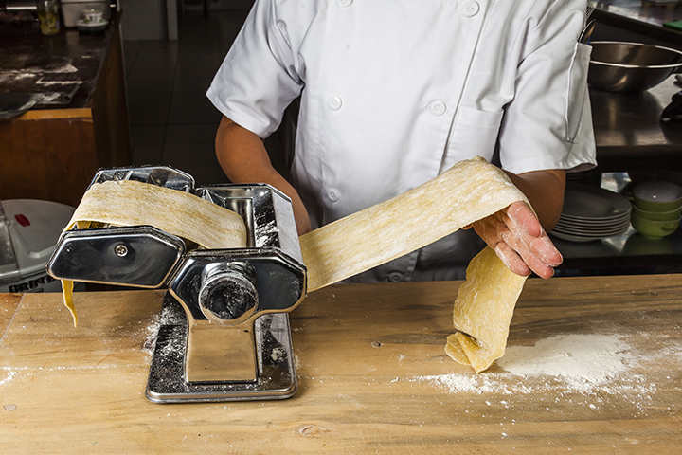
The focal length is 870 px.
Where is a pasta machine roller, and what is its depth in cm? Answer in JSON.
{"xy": [205, 291], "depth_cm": 76.4}
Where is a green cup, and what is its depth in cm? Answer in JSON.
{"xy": [654, 227], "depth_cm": 158.7}
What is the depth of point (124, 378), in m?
0.84
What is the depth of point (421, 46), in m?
1.02
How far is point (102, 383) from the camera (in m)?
0.83
